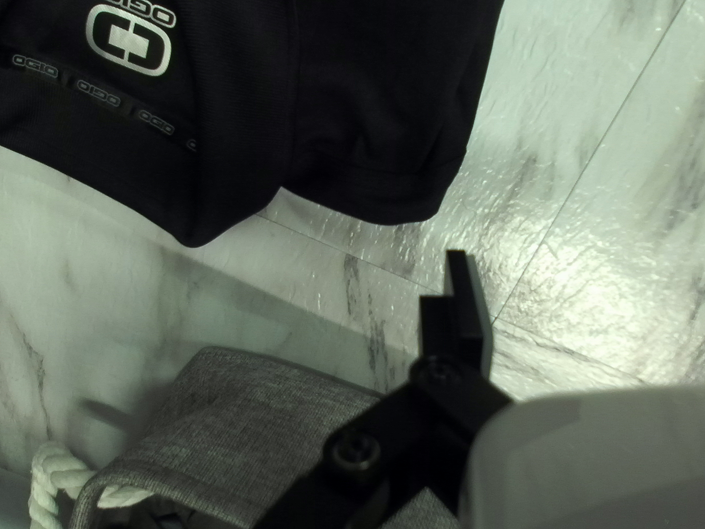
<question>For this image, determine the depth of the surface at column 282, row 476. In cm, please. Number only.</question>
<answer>26.6</answer>
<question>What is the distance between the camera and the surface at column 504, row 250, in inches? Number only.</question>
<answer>11.0</answer>
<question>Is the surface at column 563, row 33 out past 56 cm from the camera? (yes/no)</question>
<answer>no</answer>
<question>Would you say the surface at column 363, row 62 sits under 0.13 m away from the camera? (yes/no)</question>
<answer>no</answer>
